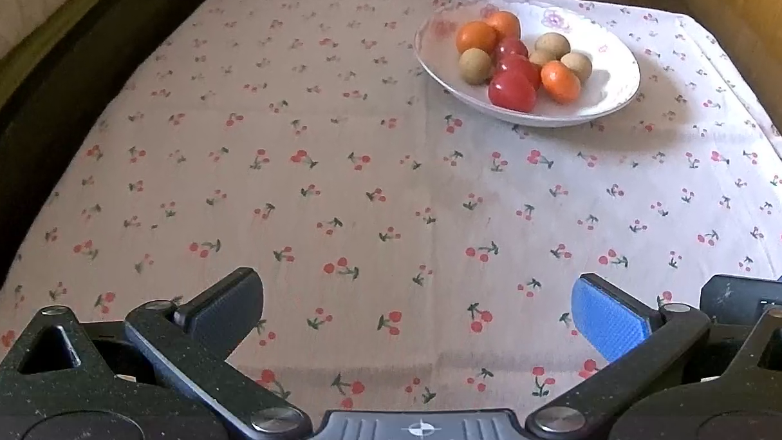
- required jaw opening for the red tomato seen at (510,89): 3.5 centimetres
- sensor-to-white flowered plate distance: 37.6 centimetres
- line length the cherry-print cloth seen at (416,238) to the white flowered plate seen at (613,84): 22.0 centimetres
